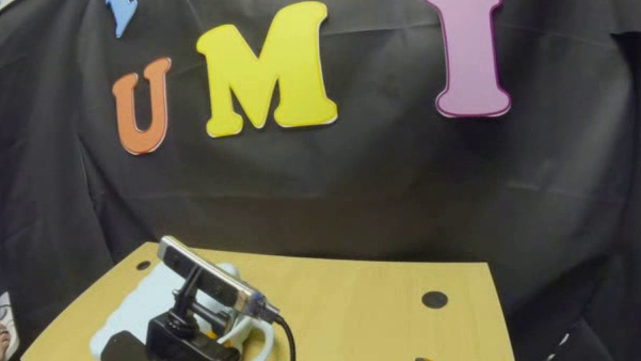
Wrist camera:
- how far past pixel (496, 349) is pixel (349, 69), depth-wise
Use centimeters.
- Roughly 21.1 cm
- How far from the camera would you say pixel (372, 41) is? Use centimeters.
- Roughly 62.5 cm
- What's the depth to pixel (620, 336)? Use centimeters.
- Roughly 52.4 cm
